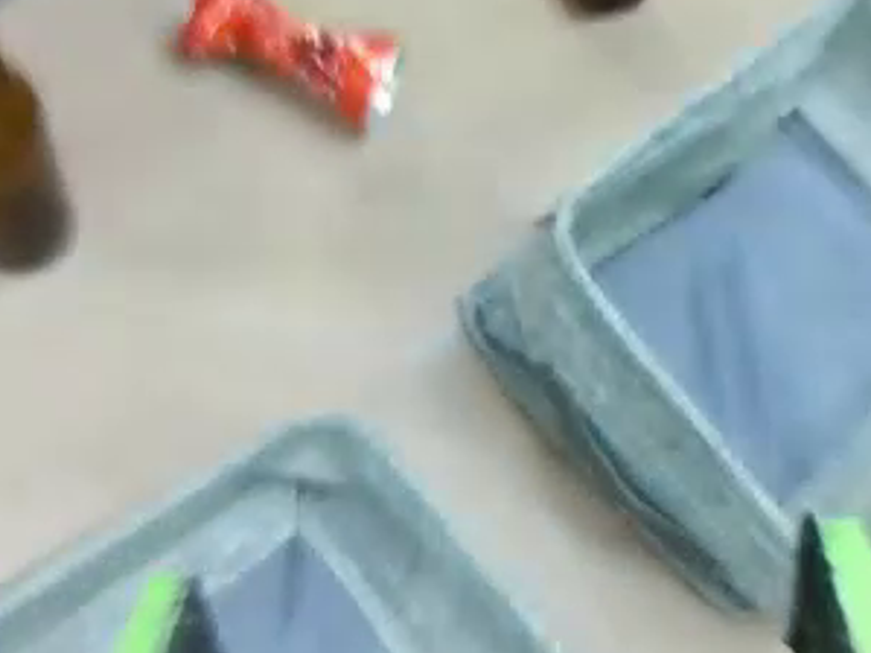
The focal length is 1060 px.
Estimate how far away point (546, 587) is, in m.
0.481
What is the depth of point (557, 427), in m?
0.496
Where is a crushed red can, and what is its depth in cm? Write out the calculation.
Pixel: (345, 68)
Opposite edges: (193, 5), (394, 91)
Size in the image = √((394 − 193)² + (91 − 5)²) = 219 px
Physical size ≈ 11.6 cm
Distance from the camera = focal length × physical size ÷ size in the image = 1060 × 11.6 ÷ 219 = 56.1 cm
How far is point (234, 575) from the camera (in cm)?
44.7
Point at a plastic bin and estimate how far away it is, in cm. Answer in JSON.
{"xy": [785, 310], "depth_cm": 55.9}
